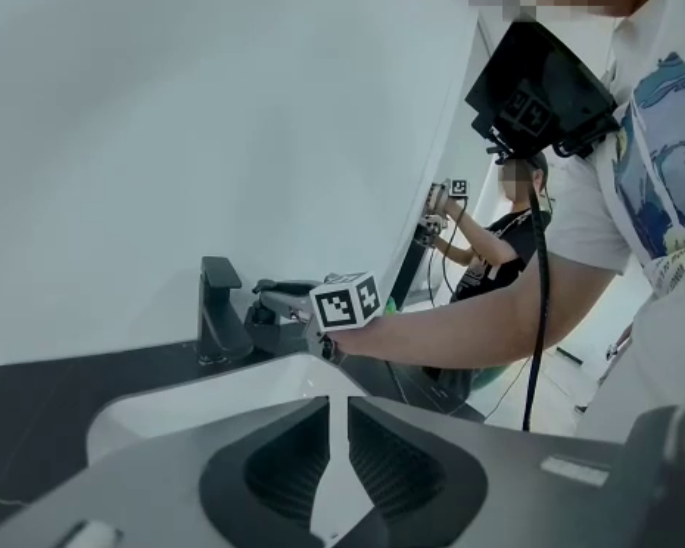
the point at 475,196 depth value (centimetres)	187.3
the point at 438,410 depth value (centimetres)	38.6
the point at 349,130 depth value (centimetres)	45.0
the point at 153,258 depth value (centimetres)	28.6
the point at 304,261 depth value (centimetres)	51.3
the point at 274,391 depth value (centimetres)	40.8
